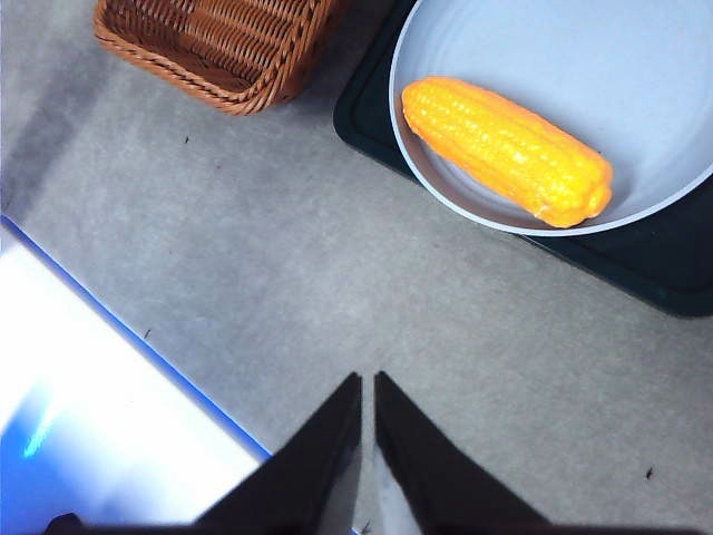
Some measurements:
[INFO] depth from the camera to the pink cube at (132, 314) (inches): not in frame
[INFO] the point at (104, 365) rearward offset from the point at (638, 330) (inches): 5.5
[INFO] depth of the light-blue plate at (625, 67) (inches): 11.5
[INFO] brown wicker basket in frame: true
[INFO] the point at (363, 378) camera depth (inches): 12.8
